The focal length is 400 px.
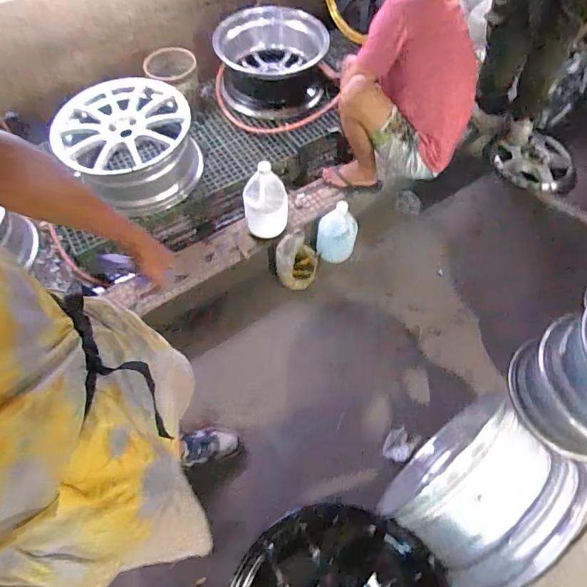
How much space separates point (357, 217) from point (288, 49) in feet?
3.002

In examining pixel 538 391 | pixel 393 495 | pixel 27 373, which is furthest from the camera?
pixel 538 391

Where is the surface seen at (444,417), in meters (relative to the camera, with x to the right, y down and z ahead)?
(0.479, 0.393, 1.264)

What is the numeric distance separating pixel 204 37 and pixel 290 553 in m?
1.959

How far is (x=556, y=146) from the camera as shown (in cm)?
193.0

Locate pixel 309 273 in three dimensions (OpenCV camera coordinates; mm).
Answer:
(59, -74, 1453)

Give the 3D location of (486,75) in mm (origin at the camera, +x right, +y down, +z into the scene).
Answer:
(814, -919, 1678)

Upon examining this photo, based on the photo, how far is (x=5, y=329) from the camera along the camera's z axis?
1.018 feet

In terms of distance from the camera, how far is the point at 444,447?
1.205m

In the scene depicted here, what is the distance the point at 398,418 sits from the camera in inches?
51.84

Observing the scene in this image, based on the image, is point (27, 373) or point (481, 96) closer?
point (27, 373)

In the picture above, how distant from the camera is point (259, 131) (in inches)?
64.65

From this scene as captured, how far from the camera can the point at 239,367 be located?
1.433 metres

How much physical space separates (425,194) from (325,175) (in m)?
0.805

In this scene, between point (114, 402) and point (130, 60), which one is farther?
point (130, 60)

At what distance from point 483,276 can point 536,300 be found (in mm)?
200

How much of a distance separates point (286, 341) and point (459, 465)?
0.747 meters

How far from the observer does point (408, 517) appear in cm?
91.9

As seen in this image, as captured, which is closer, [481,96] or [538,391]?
[538,391]

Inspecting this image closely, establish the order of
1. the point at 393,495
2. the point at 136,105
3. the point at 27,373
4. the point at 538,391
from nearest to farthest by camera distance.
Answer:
the point at 27,373, the point at 393,495, the point at 538,391, the point at 136,105

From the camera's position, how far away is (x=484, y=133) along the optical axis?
1.831 metres

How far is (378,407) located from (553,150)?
1.560 metres

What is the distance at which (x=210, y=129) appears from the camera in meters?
1.665
